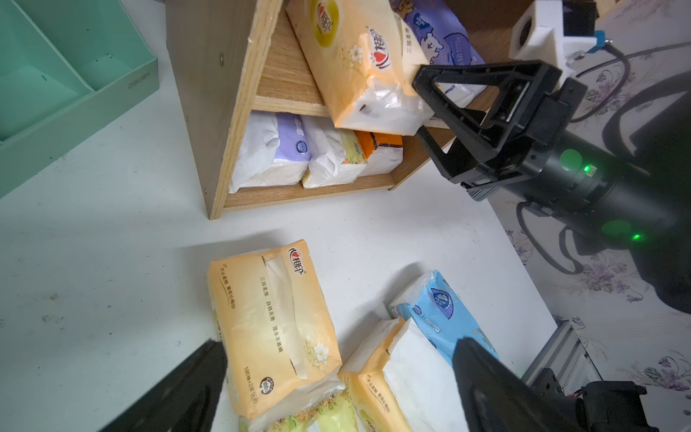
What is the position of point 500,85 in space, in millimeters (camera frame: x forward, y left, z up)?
(176, -116, 87)

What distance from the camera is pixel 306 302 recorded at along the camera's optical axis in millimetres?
240

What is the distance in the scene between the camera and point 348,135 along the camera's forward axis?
345mm

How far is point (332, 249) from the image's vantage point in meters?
0.348

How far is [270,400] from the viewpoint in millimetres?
196

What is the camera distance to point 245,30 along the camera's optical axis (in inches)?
4.91

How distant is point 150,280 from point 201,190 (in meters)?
0.105

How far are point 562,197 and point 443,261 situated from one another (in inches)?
12.00

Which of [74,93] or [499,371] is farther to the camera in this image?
[74,93]

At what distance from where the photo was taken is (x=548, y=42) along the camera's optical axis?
19.2 cm

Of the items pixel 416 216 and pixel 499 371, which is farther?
pixel 416 216

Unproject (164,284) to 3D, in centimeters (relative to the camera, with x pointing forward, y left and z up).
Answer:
(23.4, 17.1, -6.5)

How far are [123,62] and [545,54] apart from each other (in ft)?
1.468

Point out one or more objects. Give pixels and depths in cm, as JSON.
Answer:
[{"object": "loose pack", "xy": [269, 318], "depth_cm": 22.0}, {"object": "purple pack", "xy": [441, 33], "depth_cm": 26.9}]

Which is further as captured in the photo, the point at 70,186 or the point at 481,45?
the point at 481,45

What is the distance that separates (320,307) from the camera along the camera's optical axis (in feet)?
0.811

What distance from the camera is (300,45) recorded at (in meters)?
0.202

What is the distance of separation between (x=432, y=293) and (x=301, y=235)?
0.206m
